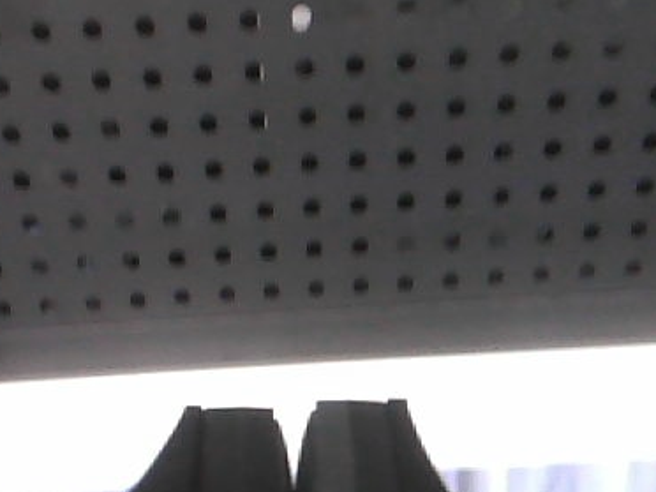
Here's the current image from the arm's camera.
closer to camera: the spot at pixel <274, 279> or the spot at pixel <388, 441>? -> the spot at pixel <388, 441>
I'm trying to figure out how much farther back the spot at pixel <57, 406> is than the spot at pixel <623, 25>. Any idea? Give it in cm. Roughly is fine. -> roughly 4 centimeters
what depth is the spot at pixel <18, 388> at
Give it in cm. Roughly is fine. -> roughly 32 centimeters
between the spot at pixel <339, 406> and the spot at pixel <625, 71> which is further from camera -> the spot at pixel <625, 71>
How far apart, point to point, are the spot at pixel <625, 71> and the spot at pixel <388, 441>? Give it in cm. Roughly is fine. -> roughly 21 centimeters
